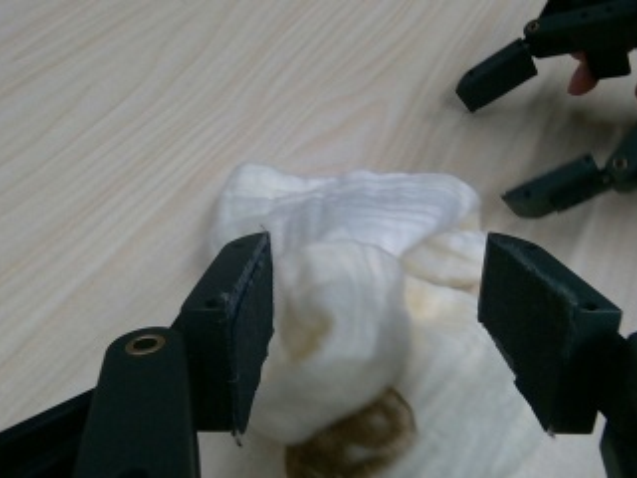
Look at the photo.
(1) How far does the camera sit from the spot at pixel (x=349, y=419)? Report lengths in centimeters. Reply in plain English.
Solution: The range from the camera to the spot at pixel (x=349, y=419) is 13.6 cm.
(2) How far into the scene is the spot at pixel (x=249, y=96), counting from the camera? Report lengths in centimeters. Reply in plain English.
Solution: The camera is separated from the spot at pixel (x=249, y=96) by 24.6 cm.
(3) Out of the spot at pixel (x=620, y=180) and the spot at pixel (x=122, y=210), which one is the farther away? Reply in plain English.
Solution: Looking at the spot at pixel (x=620, y=180) and the spot at pixel (x=122, y=210), the one further back is the spot at pixel (x=122, y=210).
